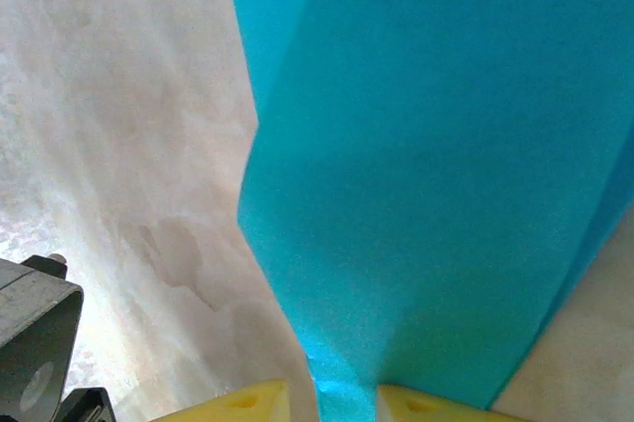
**Question:** Identify whether the teal paper at (465, 122) is left or right of the gripper in the image.
A) right
B) left
**Answer:** A)

**Question:** Which way in the onboard image, up or down, gets the tool pointing at the teal paper at (465, 122)?
A) up
B) down
**Answer:** A)

